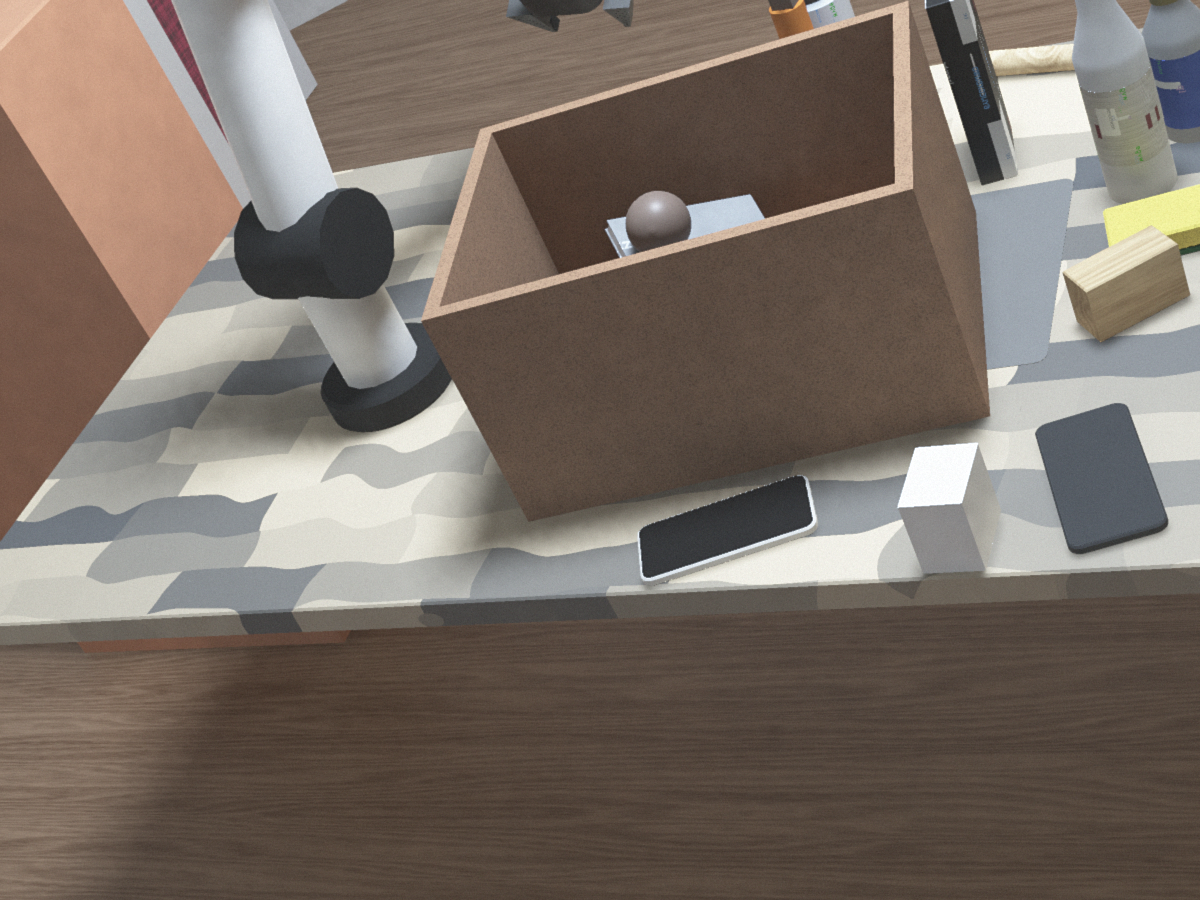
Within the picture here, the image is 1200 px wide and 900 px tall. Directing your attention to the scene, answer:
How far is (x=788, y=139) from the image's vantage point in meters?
1.737

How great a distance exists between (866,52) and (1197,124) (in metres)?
0.305

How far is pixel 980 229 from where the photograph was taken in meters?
1.754

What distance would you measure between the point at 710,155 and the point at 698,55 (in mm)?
2013

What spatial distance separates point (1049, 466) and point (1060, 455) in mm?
13

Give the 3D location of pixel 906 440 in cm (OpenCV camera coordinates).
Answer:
(24.5, -0.8, 156.5)

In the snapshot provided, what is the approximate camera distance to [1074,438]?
1.478 m

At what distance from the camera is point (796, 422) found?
1.573 m

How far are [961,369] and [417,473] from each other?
532 mm

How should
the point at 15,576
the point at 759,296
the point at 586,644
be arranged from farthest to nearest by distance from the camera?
the point at 586,644, the point at 15,576, the point at 759,296

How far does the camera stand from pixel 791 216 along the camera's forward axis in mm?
1459

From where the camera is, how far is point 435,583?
1657mm

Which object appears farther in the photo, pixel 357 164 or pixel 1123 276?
pixel 357 164

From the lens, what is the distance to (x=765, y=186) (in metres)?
1.770

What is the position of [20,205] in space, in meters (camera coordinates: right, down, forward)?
(-0.685, -0.289, 2.317)

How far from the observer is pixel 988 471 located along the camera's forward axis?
149.9 centimetres

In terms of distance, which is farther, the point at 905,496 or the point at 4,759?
the point at 4,759
